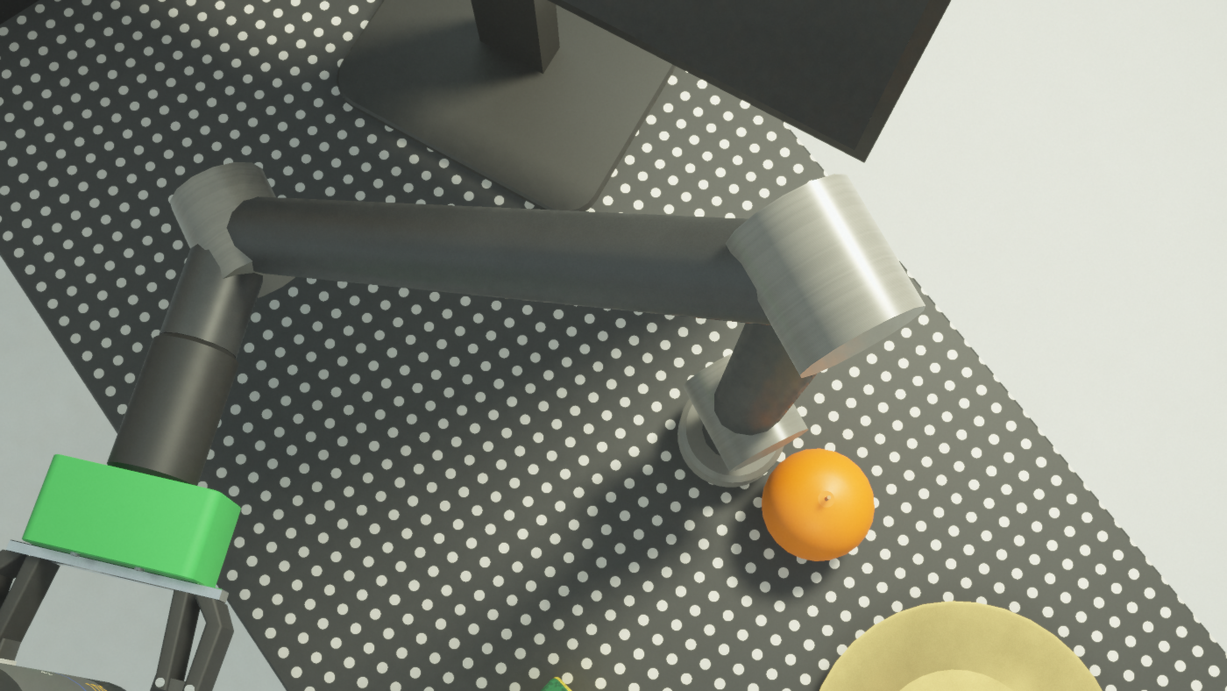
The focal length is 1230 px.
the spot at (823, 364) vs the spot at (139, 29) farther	The spot at (139, 29).
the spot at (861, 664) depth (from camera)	0.817 m.
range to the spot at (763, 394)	0.611 m.
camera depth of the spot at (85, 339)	0.882 m.
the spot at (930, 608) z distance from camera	0.822 m.
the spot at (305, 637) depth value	0.834 m.
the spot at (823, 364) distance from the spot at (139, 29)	0.685 m.
